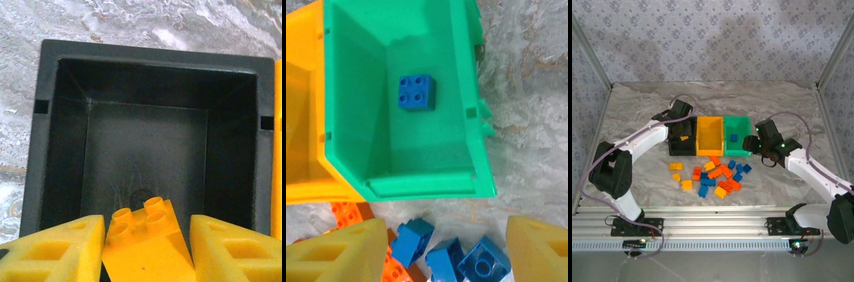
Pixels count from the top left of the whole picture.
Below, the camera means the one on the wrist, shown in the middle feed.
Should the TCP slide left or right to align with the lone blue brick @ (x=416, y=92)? Left.
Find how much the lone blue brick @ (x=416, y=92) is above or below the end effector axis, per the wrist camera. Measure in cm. 2.1 centimeters up.
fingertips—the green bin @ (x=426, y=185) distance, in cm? 9.3 centimeters.
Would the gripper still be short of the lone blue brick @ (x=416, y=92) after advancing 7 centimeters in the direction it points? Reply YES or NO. YES.
